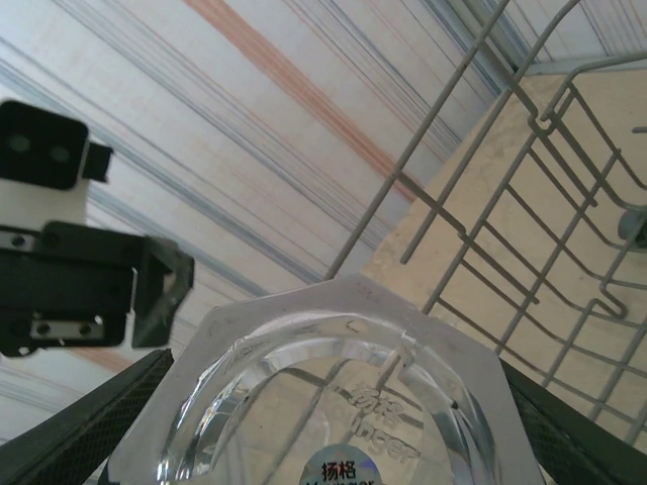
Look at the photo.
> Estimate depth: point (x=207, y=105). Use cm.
Approximately 55.3 centimetres.
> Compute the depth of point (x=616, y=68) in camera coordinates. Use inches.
Approximately 18.4 inches.
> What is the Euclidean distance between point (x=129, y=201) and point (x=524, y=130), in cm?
Approximately 55.2 centimetres.
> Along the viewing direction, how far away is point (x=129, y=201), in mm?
Approximately 568 millimetres.
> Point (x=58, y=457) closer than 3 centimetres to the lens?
No.
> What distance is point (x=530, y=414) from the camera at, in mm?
Approximately 79 millimetres.
